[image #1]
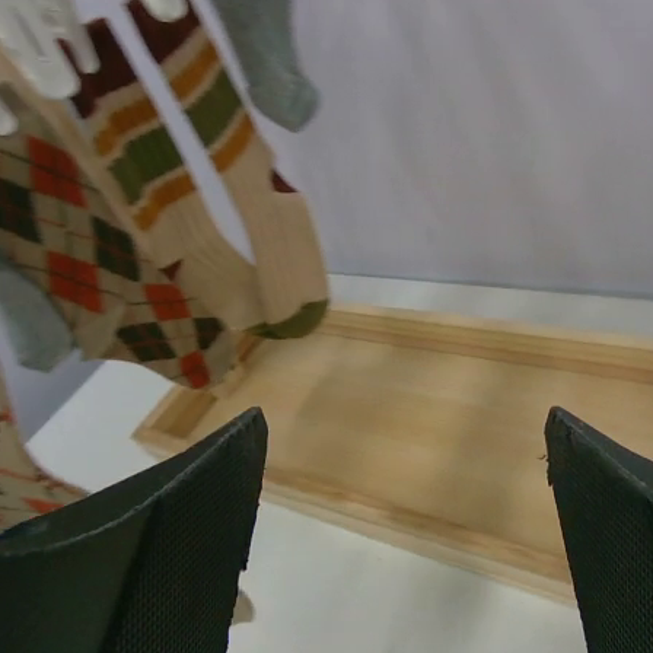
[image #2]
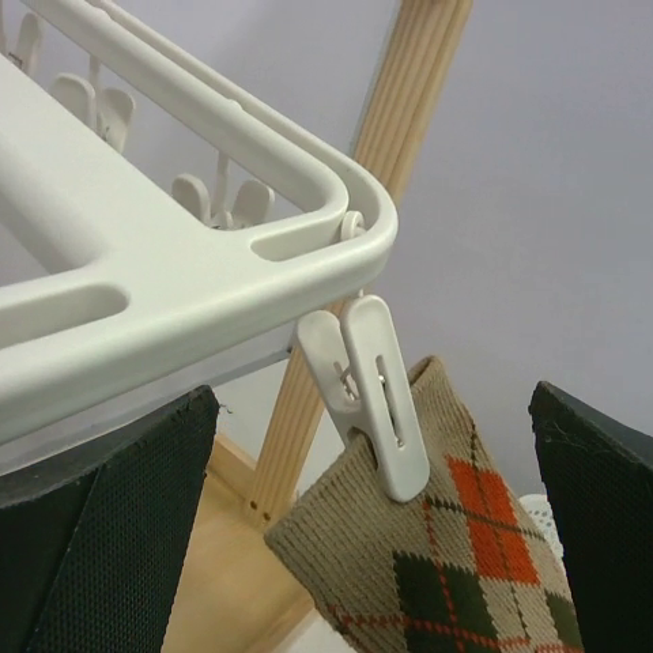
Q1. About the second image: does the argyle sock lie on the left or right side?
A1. Right

